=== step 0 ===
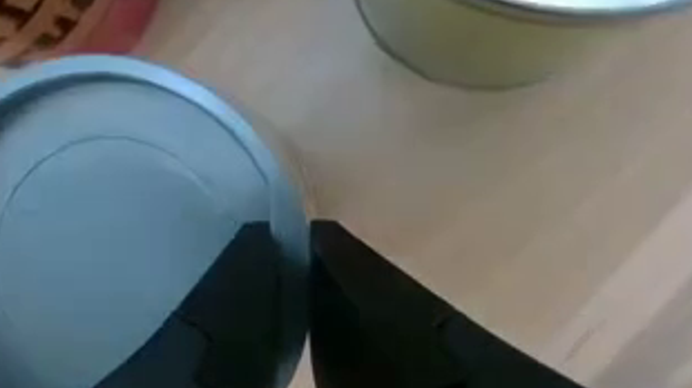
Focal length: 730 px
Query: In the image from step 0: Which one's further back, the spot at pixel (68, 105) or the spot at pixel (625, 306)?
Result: spot at pixel (625, 306)
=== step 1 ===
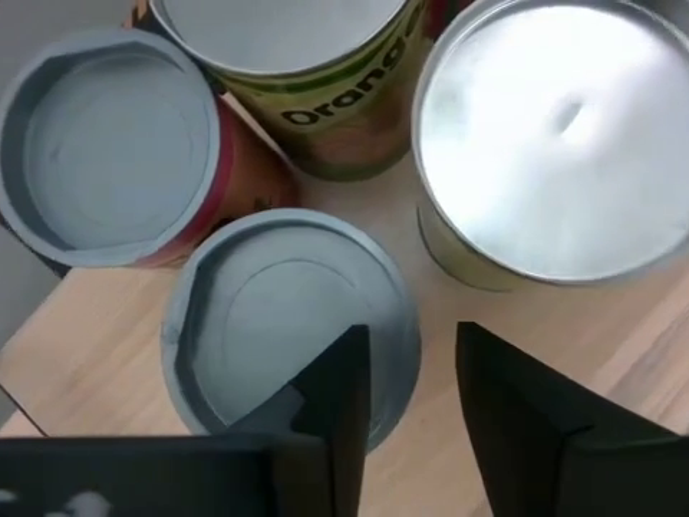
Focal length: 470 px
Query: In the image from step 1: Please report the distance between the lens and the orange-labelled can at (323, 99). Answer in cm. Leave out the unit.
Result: 12
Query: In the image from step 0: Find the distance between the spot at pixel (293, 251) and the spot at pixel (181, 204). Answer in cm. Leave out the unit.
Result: 2
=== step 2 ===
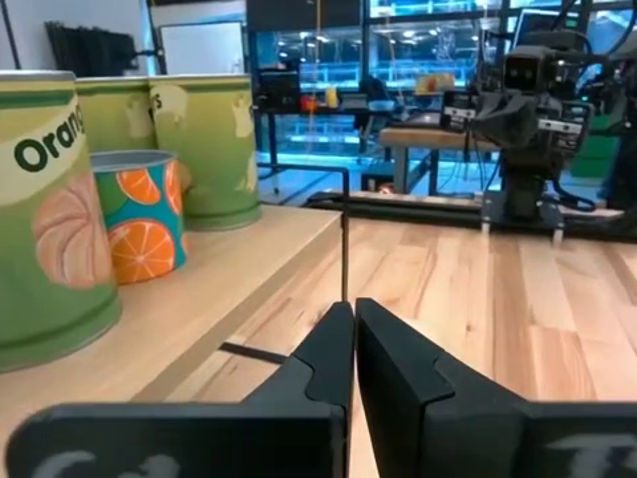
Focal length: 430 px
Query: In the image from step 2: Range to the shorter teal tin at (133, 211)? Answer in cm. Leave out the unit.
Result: 20
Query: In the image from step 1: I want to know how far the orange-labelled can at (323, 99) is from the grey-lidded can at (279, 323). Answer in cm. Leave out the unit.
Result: 6
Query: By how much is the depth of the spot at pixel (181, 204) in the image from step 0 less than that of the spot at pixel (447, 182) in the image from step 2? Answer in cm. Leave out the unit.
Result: 306
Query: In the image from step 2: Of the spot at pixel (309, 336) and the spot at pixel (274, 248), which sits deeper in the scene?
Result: spot at pixel (274, 248)
